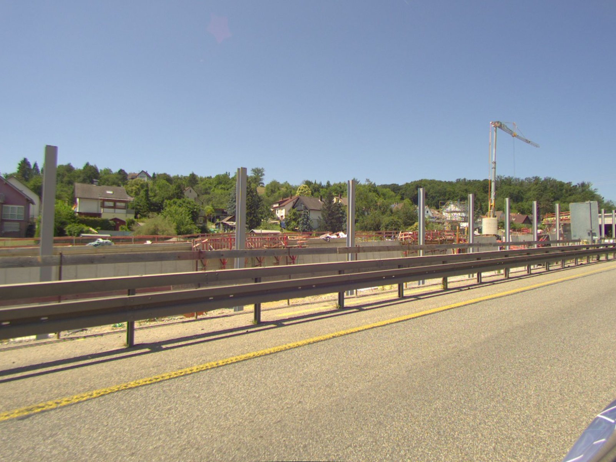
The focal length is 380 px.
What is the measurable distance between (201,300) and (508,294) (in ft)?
90.5

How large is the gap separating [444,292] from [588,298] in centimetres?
296

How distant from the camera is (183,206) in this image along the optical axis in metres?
73.3

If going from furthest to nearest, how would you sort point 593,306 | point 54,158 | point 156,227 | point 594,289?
point 156,227 → point 594,289 → point 54,158 → point 593,306

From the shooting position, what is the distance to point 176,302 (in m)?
31.3

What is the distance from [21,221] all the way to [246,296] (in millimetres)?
49948

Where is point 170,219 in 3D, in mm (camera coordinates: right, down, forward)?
(-24937, -2035, 68801)

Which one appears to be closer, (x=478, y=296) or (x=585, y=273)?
(x=478, y=296)

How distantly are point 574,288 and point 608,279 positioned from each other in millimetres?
3001

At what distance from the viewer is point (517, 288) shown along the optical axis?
10094mm

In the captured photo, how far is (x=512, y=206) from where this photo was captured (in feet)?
81.5

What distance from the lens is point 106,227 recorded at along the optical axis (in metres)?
67.8

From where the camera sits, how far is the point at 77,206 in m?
78.5

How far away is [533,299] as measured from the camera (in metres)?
8.41

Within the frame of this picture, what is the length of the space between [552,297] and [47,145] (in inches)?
466

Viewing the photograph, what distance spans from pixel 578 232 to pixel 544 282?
12964 millimetres

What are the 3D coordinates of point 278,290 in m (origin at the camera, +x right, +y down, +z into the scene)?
(-2.88, 5.69, 37.90)

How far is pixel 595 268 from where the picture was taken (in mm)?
15346

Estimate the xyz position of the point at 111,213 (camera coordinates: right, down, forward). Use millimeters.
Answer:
(-40994, -3604, 79034)

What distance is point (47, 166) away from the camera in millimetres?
8402

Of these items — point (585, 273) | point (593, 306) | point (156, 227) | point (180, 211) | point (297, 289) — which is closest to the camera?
point (593, 306)

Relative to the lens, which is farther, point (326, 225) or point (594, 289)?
point (326, 225)

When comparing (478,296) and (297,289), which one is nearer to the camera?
(478,296)
